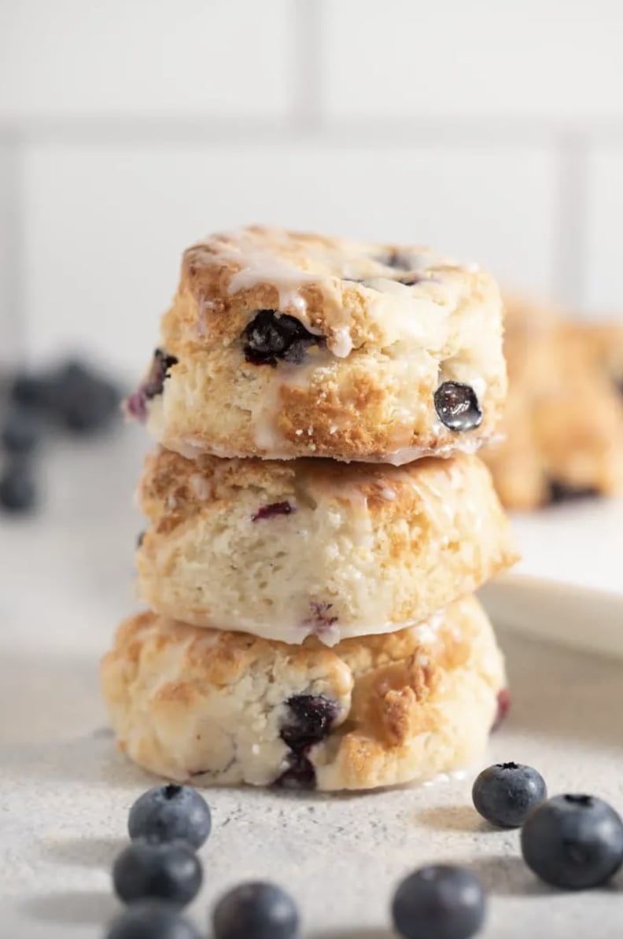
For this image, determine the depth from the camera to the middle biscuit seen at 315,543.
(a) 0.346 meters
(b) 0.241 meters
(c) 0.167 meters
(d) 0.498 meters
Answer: (a) 0.346 meters
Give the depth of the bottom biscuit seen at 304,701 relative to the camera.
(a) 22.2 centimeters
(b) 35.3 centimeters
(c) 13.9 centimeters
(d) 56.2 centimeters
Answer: (b) 35.3 centimeters
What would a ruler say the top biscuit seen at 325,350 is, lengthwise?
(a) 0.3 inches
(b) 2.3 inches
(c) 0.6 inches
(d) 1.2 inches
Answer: (b) 2.3 inches
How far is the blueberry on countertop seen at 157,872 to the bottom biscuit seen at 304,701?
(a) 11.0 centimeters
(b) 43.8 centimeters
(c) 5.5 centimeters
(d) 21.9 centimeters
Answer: (c) 5.5 centimeters
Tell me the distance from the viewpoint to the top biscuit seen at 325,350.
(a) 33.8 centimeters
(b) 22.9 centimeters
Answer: (a) 33.8 centimeters
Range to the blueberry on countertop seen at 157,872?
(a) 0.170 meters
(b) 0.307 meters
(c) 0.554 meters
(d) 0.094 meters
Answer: (b) 0.307 meters
